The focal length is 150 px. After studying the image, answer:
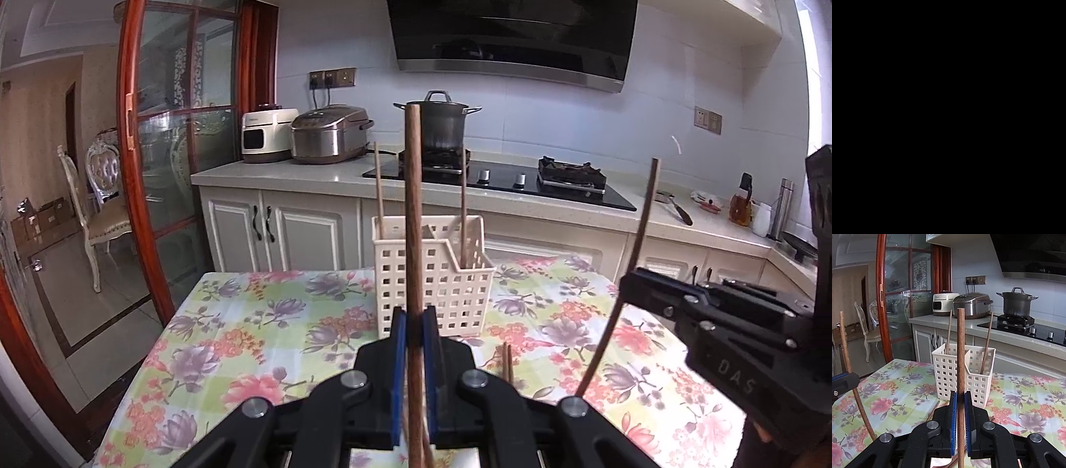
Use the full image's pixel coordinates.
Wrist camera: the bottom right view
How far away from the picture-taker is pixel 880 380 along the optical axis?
0.53 m

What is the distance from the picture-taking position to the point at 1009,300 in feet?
2.84

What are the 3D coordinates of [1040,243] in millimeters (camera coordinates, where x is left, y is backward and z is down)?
(-585, -665, -732)

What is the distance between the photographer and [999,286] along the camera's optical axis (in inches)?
48.98

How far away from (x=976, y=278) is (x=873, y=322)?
267.6 cm

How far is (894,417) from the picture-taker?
0.35 meters

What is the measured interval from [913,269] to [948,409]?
1.70 meters

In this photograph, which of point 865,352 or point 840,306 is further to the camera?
point 840,306

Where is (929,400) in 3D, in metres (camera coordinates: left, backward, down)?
(0.058, -0.421, 0.145)

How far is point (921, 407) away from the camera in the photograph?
39.5 centimetres

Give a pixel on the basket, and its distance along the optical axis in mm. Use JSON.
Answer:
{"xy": [950, 369], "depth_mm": 368}

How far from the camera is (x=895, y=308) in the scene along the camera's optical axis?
1460 mm

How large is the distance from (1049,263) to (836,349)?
478.8 centimetres

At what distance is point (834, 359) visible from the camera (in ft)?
8.92

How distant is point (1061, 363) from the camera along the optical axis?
1.756 feet

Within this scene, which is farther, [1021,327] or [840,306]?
[840,306]

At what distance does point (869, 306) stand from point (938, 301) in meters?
2.50

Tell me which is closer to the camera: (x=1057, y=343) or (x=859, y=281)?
(x=1057, y=343)
